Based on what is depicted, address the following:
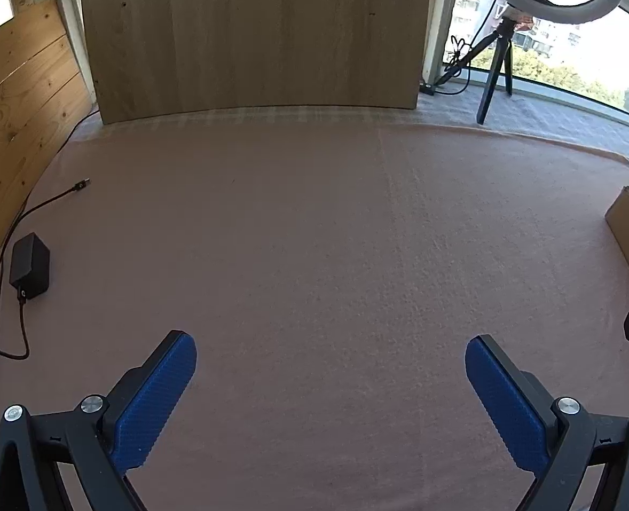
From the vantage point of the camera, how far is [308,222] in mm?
343

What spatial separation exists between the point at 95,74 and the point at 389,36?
0.49 metres

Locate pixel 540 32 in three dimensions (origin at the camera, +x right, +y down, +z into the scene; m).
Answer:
(0.485, -0.479, 0.461)

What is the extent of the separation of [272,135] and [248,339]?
286 millimetres

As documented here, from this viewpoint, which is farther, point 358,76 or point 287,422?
point 358,76

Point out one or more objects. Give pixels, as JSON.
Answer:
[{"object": "black adapter", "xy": [29, 266]}]

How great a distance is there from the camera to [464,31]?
45.3cm

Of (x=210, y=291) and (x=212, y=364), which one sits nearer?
(x=212, y=364)

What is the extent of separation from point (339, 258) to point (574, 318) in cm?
26.7

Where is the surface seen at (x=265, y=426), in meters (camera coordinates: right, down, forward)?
(-0.039, 0.133, 0.230)

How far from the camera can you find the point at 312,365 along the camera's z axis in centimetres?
25.9

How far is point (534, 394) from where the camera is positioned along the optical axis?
68mm

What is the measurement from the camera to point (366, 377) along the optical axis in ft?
0.82

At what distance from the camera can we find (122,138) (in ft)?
1.47

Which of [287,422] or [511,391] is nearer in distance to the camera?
[511,391]

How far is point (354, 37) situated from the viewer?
39.9 cm

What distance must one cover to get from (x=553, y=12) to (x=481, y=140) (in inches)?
10.40

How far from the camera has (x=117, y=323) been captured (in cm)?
27.5
